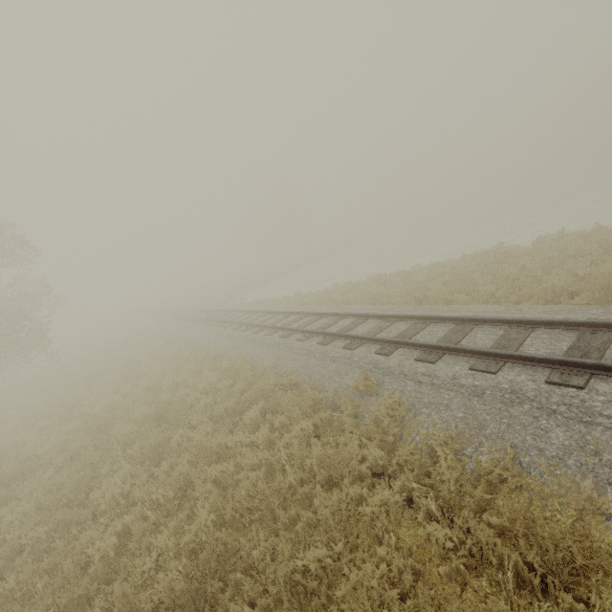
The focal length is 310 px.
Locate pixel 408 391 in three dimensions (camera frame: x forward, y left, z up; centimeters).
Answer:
(620, -208, -173)

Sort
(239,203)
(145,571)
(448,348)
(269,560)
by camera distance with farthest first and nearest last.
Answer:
(239,203), (448,348), (145,571), (269,560)

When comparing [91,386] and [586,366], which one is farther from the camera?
[91,386]

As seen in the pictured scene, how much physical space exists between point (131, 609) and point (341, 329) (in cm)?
794

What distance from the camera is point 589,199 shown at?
84.0ft

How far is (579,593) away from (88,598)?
634 cm

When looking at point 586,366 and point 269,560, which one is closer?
point 269,560

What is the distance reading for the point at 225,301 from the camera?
28016mm

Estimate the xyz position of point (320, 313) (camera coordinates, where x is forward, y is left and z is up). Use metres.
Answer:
(12.62, -0.61, -0.30)

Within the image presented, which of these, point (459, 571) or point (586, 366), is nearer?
point (459, 571)

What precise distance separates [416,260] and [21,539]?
23.6 meters

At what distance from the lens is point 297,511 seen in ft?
16.1

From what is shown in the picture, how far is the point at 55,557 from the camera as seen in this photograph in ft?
17.5

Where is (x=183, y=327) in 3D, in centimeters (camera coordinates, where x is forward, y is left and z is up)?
(2227, 894, -157)

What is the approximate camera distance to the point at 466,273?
13031mm

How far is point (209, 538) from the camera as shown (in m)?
4.74

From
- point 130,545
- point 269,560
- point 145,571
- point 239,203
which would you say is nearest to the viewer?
point 269,560
